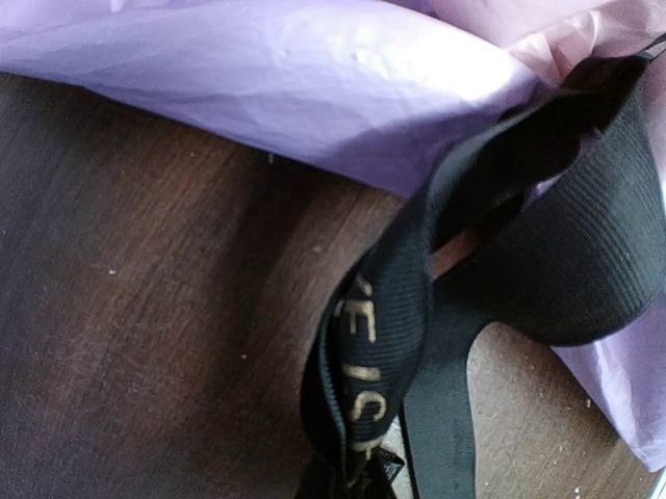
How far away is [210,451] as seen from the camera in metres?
0.087

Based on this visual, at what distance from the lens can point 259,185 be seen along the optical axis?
0.093m

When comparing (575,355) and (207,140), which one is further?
(575,355)

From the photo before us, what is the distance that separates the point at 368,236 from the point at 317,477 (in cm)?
6.5

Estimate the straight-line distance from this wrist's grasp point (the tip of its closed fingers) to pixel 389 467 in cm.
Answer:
2.0

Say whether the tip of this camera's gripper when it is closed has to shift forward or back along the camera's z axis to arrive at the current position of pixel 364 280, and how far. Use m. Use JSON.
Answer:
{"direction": "back", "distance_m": 0.039}

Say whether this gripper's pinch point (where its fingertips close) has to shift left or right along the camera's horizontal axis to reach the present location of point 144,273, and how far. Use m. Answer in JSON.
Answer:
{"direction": "left", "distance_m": 0.055}

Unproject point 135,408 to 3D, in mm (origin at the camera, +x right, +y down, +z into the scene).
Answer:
(-59, 43, 83)

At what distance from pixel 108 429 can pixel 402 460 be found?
9.2 cm

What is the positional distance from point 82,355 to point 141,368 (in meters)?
0.019

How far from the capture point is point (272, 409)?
0.301 ft

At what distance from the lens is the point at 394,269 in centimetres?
5.3

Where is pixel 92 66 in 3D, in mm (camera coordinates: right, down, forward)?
(-57, -44, 57)

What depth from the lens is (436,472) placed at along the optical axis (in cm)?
10.1

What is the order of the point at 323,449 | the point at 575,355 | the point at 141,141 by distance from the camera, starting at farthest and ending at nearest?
1. the point at 575,355
2. the point at 141,141
3. the point at 323,449

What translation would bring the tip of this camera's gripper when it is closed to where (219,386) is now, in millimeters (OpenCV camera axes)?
(-35, -18, -4)

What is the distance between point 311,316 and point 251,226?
3.0cm

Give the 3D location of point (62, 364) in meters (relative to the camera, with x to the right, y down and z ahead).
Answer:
(-0.082, 0.031, 0.078)

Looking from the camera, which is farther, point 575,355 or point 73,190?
point 575,355

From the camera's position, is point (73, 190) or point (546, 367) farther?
point (546, 367)

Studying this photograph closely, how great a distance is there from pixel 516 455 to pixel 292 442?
0.088 meters

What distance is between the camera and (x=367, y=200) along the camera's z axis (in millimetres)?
100

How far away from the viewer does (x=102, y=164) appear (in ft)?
0.271

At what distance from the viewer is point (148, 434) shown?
0.083 meters

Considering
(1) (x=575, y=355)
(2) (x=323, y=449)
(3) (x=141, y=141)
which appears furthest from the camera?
(1) (x=575, y=355)

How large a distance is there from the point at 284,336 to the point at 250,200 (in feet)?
0.126

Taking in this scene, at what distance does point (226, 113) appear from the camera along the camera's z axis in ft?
0.210
